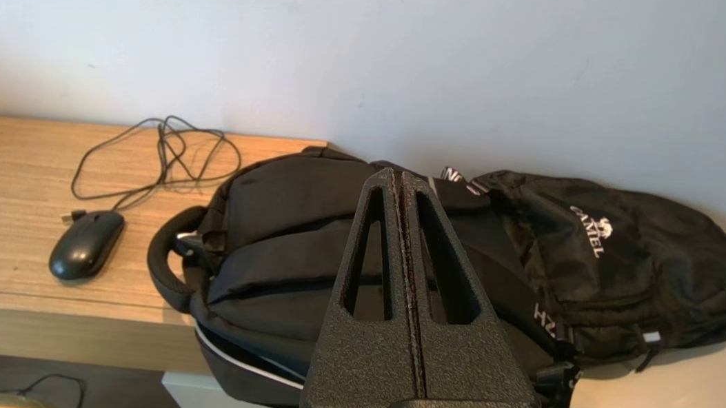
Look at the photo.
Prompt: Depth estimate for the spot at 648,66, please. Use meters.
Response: 0.649 meters

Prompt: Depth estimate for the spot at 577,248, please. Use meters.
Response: 0.696 meters

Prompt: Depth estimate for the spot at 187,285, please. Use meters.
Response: 0.525 meters

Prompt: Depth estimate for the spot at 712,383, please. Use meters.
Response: 0.689 meters

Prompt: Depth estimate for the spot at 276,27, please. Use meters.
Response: 0.680 meters

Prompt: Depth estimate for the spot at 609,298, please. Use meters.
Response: 0.666 meters

